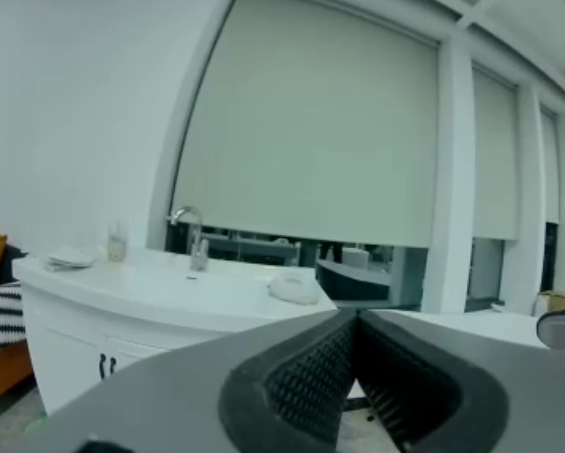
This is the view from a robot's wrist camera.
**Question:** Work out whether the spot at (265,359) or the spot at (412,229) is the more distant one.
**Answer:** the spot at (412,229)

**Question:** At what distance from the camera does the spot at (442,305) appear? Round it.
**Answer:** 4 ft

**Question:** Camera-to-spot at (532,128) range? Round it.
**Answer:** 4 ft

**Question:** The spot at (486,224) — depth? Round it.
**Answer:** 5 ft

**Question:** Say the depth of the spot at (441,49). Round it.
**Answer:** 4 ft

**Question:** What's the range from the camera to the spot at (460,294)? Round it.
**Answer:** 4 ft

